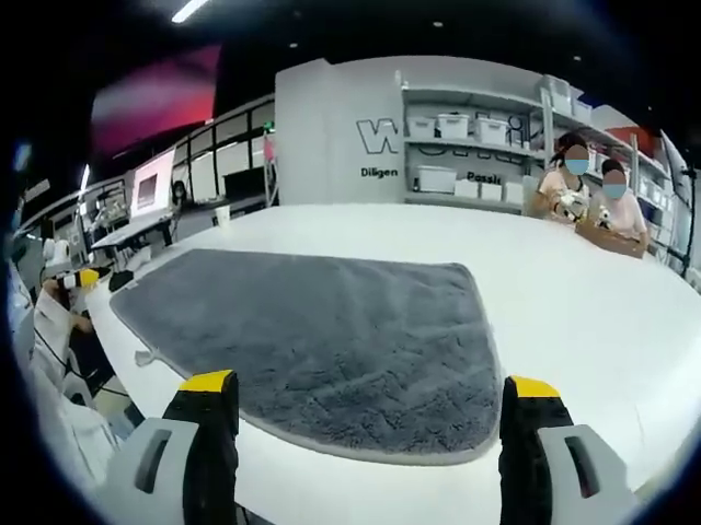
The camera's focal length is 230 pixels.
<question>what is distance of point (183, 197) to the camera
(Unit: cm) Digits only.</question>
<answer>251.6</answer>
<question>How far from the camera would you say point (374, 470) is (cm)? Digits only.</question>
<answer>11.0</answer>
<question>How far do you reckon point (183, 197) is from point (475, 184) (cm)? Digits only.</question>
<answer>381.7</answer>
